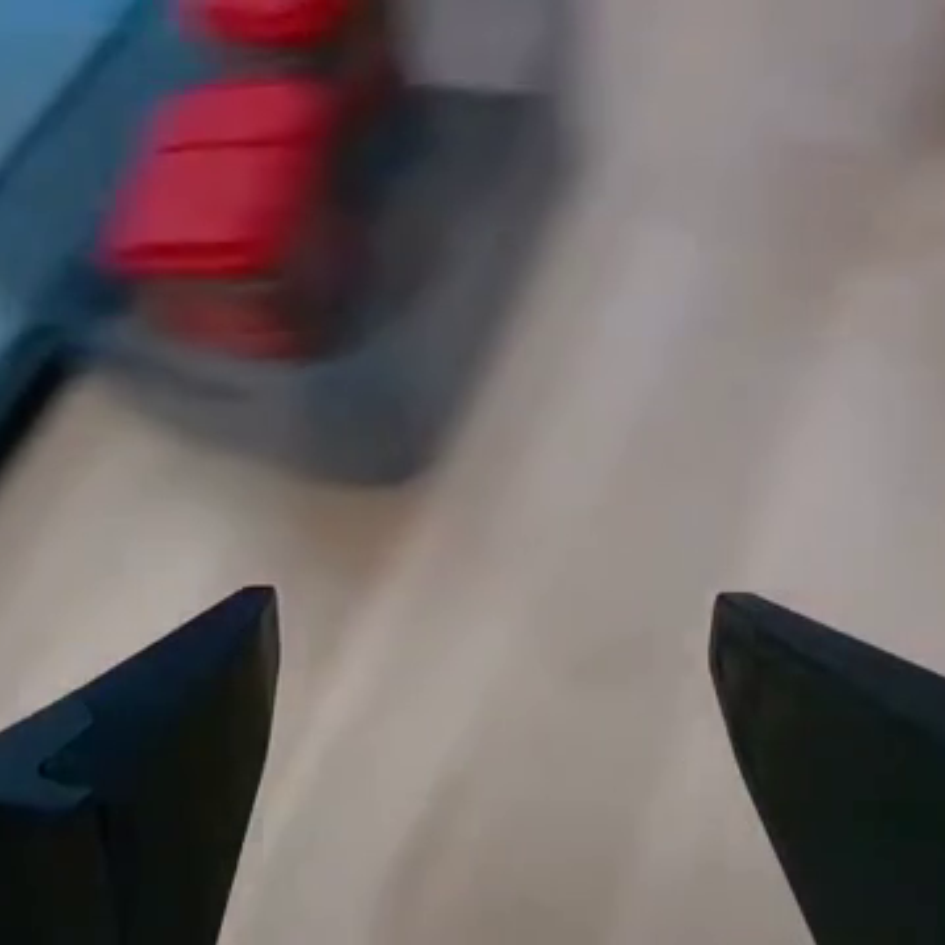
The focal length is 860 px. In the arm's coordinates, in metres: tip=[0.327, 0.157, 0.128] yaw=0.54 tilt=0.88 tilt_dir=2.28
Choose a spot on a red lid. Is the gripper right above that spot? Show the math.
Red lid: at (217, 201)
Where the gripper would land: (544, 799)
Offset right in the picture ≈ -0.067 m
Offset up in the picture ≈ 0.138 m
Picture right, in the arm's axes = (cos(yaw), sin(yaw)) = (cos(0.54), sin(0.54)) = (0.858, 0.514)
Picture up, in the arm's axes = (-sin(yaw), cos(yaw)) = (-0.514, 0.858)
Move = offset right × picture right + offset up × picture up = -0.067 × (0.858, 0.514) + 0.138 × (-0.514, 0.858) = (-0.128, 0.084) m
Target = tip + move = (0.327, 0.157) + (-0.128, 0.084) = (0.199, 0.241) m
Length of the move = √((-0.128)² + 0.084²) = 0.153 m
Lined up (within 0.02 m)? 0.153 ≥ 0.02, so no
